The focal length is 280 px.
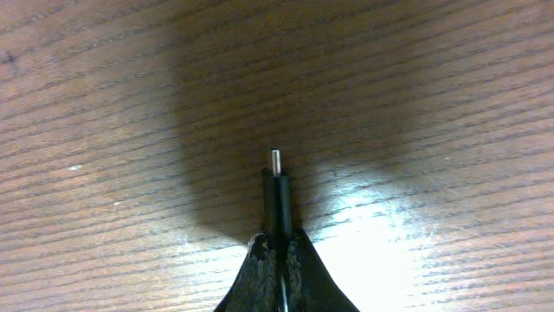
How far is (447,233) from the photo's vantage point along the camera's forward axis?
90 millimetres

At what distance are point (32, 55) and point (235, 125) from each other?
6.1cm

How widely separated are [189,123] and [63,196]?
0.054 metres

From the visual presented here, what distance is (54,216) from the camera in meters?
0.098

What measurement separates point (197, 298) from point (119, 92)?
7.9cm

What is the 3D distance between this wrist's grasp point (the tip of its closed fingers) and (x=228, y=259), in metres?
0.017

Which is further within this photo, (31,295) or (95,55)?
(31,295)

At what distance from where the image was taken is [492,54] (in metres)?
0.071

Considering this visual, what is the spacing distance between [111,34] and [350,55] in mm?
65

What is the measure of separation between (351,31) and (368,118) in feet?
0.077

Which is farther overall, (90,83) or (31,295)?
(31,295)

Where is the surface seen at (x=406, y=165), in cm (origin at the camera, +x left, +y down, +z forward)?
(-3.9, 0.3, 8.3)

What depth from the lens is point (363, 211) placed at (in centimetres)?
8.9

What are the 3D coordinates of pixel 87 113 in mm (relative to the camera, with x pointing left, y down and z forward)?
(57, -12, 84)

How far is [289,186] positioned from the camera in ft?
0.288

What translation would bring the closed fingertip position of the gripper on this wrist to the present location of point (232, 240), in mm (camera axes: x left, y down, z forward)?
(14, -5, 2)

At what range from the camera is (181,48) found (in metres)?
0.076

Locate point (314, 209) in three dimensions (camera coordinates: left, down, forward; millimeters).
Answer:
(-13, 18, 90)

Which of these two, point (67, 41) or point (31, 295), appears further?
point (31, 295)

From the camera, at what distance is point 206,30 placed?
74 millimetres

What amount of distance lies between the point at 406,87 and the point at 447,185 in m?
0.033

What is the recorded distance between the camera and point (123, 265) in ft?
0.341

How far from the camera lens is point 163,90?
8.0 cm

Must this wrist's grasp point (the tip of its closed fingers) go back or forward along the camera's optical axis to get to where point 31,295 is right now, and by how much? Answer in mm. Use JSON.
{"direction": "forward", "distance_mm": 18}

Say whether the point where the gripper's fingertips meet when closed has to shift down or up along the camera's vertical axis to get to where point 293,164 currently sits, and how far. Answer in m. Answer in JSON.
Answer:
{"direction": "up", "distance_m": 0.032}
